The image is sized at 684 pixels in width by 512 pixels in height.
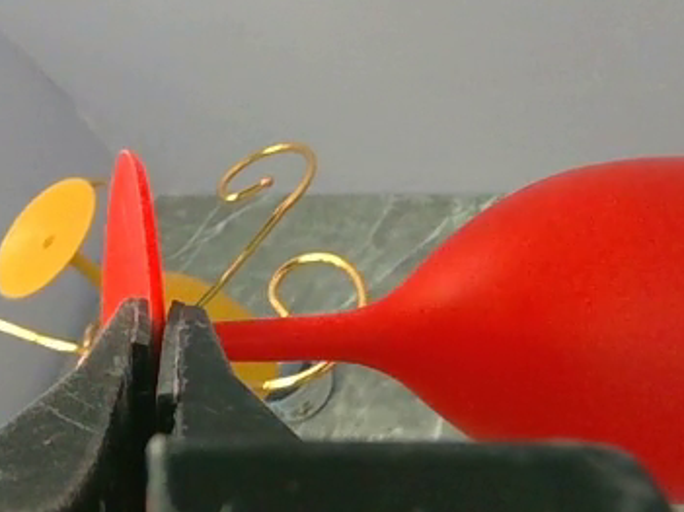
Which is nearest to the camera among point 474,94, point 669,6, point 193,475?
point 193,475

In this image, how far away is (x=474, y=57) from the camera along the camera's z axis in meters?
0.65

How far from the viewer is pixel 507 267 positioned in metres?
0.17

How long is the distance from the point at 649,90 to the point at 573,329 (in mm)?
492

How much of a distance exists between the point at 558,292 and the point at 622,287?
12mm

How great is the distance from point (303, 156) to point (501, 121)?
0.23 metres

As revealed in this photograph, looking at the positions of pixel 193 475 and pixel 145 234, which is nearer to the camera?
pixel 193 475

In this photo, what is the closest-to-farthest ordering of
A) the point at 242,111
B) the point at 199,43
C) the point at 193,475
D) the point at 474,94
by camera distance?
the point at 193,475
the point at 474,94
the point at 199,43
the point at 242,111

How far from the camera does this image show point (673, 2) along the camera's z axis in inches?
21.49

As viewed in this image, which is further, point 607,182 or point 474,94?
point 474,94

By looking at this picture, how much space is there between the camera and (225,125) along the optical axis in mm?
857

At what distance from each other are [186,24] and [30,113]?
274 mm

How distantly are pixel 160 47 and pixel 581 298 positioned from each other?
683mm

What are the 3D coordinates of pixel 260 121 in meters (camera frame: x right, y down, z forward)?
(-0.083, -0.133, 0.830)

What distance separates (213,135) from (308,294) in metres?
0.21

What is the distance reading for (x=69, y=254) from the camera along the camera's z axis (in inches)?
16.36

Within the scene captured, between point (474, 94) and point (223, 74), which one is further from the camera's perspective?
point (223, 74)

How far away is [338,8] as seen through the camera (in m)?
0.66

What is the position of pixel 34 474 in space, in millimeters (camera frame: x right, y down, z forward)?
(-28, 20, 74)

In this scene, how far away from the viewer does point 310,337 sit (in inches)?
6.80

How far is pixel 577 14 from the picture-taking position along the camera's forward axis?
1.899 ft

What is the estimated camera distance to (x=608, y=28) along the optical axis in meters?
0.58

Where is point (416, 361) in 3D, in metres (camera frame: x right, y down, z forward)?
(0.014, 0.021, 0.178)
